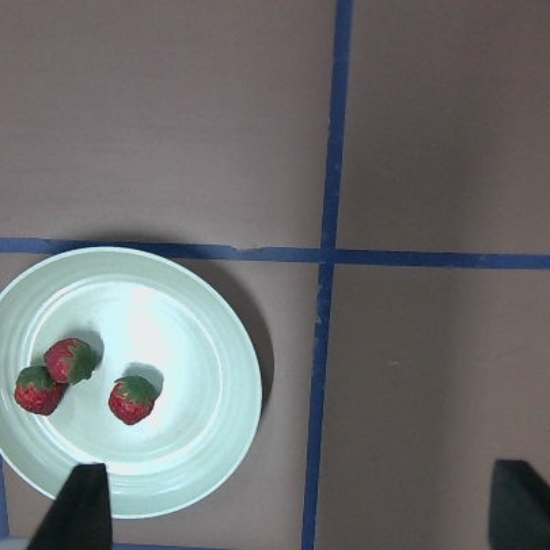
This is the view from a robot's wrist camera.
Which side would I find the strawberry at <135, 394> on relative to my fingers, left or right? Reply in plain English. Answer: For alignment with the strawberry at <135, 394>, the direction of travel is left.
Does reaching the plate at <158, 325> mean moving the hand left or right? Reply in plain English. Answer: With respect to the fingers, the plate is located on the left.
Can you tell how far the plate is from the camera? Reply in plain English. Answer: The range from the camera to the plate is 16.9 inches.
